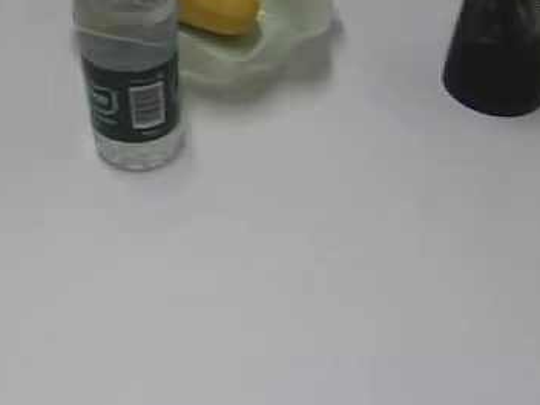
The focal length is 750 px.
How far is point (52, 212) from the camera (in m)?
0.465
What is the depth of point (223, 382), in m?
0.397
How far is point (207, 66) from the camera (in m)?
0.542
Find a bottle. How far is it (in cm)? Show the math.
Location: (123, 0)
Edge pixels: (84, 67), (177, 64)
Span in the image = sqrt((177 - 84)**2 + (67 - 64)**2) = 93 px
True span ~ 5.2 cm
Depth = focal length * true span / span in the image = 750 * 5.2 / 93 = 41.9 cm
